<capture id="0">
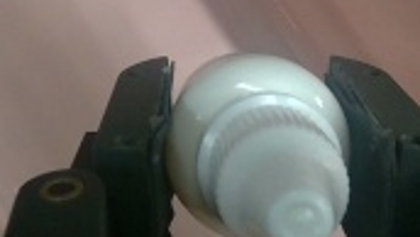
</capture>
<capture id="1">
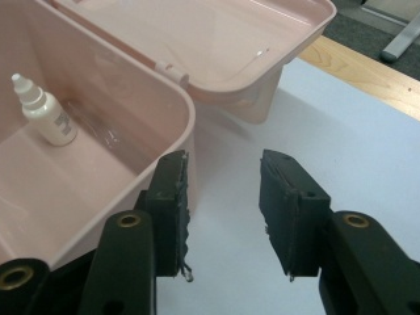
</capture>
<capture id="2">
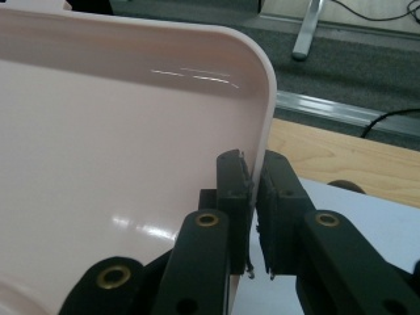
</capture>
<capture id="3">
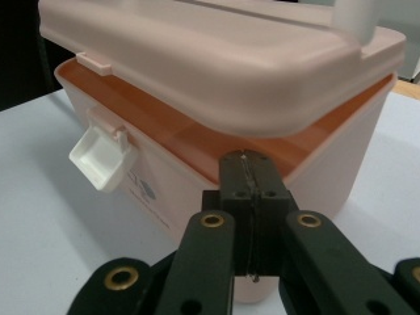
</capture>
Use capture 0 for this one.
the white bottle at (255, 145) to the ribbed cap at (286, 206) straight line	1.0 centimetres
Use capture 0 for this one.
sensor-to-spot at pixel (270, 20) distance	22.7 centimetres
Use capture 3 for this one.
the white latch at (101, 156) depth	17.8 centimetres
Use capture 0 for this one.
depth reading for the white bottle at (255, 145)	7.5 centimetres
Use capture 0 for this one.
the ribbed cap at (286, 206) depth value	7.1 centimetres
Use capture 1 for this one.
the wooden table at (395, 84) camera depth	35.1 centimetres
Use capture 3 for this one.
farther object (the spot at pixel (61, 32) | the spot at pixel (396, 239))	the spot at pixel (396, 239)
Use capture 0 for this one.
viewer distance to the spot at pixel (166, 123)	8.7 centimetres
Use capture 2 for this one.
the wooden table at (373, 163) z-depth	30.1 centimetres
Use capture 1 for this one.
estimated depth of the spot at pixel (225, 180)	26.6 centimetres
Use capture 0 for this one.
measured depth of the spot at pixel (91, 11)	22.9 centimetres
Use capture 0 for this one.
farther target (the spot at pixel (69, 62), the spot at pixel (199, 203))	the spot at pixel (69, 62)
